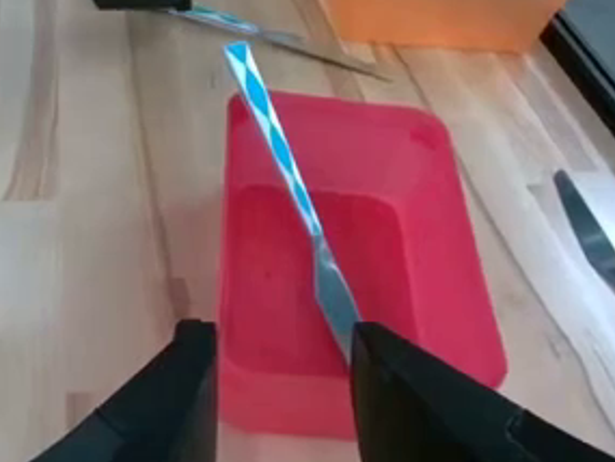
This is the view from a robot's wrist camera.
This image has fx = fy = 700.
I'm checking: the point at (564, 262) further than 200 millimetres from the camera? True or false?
True
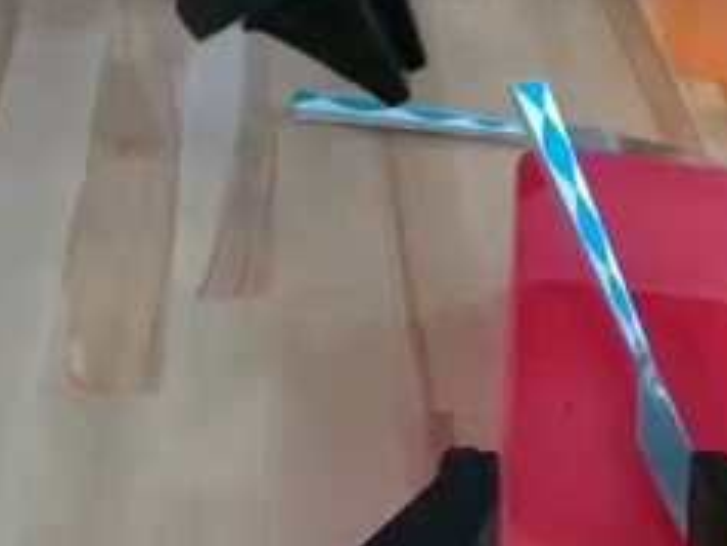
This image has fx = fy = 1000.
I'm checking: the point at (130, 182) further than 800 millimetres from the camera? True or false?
False
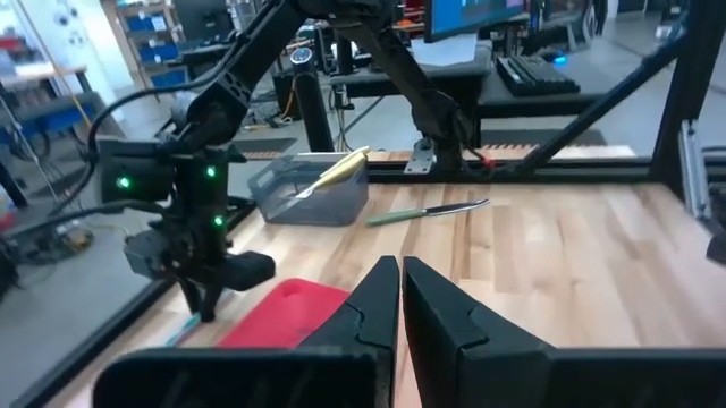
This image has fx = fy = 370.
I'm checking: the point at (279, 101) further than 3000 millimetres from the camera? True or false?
True
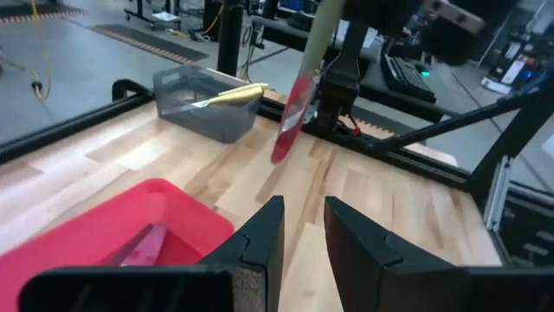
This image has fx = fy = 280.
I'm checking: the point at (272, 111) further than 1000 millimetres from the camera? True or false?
False
